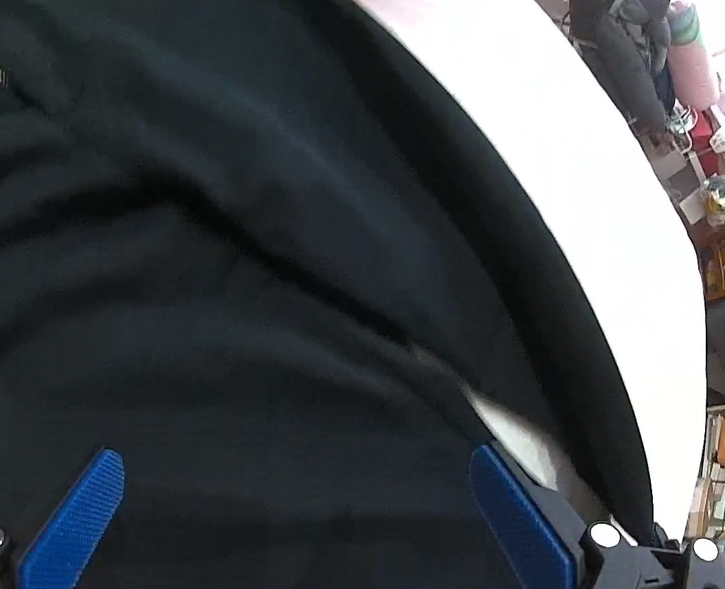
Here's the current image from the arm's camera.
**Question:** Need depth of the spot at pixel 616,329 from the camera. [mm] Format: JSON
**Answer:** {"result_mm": 499}

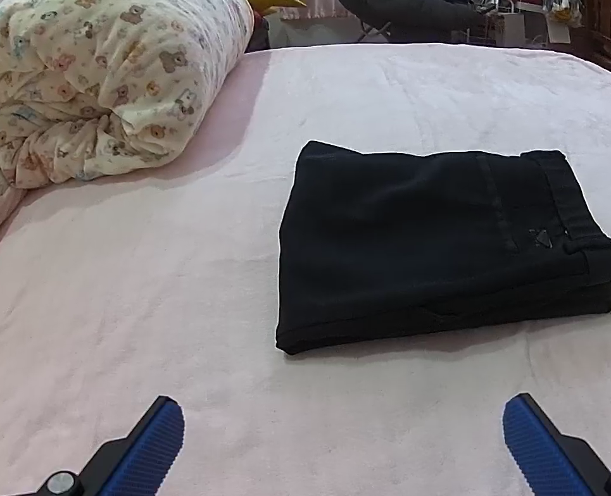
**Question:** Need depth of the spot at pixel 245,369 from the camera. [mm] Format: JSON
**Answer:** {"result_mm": 287}

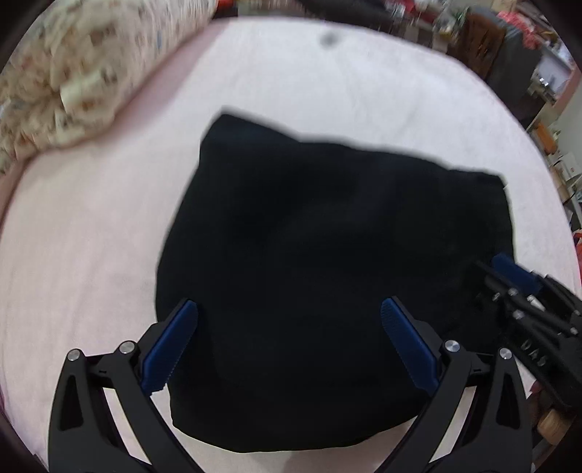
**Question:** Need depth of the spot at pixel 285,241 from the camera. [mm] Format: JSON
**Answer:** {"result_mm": 126}

